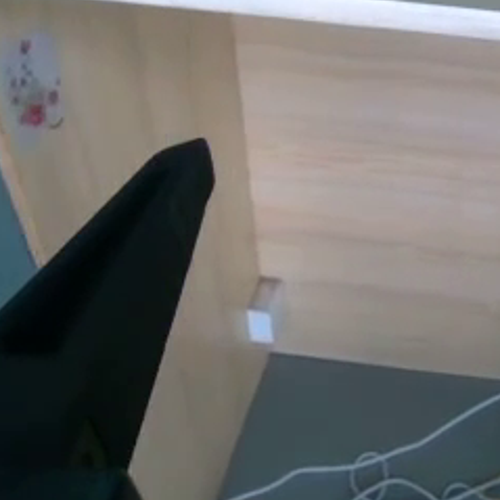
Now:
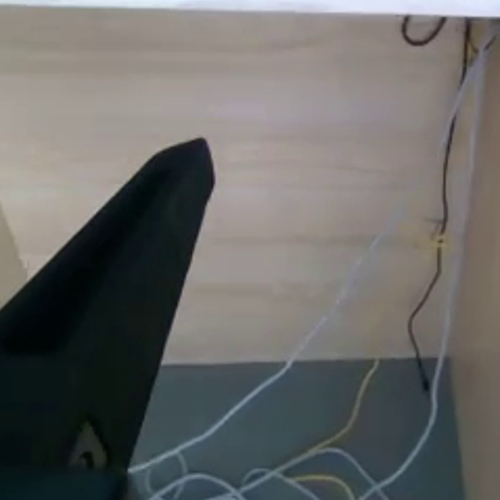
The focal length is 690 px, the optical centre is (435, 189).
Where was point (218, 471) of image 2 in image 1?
[421, 480]
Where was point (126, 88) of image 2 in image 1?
[397, 99]
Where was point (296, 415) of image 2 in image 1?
[494, 434]
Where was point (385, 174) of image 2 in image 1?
out of view
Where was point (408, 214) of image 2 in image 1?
out of view
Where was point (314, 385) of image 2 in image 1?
out of view
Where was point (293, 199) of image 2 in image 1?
out of view
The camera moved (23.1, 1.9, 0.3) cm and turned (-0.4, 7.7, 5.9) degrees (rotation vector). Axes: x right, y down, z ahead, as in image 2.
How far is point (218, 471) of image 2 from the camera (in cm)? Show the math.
Same point in image 1: (421, 480)
Lens distortion: small
With the camera's turn undone = (421, 480) rotated by (0.4, -7.7, -5.9) degrees = (358, 482)
Disparity in x = 358 − 218 = 140 px
Pixels from centre = 358 − 435 = -77 px
Depth = (focal length × move right − pixels from centre × move ahead) / disparity = (690 × 23.1 − (-77) × 0.3) / 140 = (15939 − (-23.1)) / 140 = 15962.1 / 140 = 114.0 cm
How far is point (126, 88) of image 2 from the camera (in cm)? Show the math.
Same point in image 1: (397, 99)
Lens distortion: small
With the camera's turn undone = (397, 99) rotated by (0.4, -7.7, -5.9) degrees = (293, 102)
Disparity in x = 293 − 126 = 167 px
Pixels from centre = 293 − 435 = -142 px
Depth = (focal length × move right − pixels from centre × move ahead) / disparity = (690 × 23.1 − (-142) × 0.3) / 167 = (15939 − (-42.6)) / 167 = 15981.6 / 167 = 95.7 cm
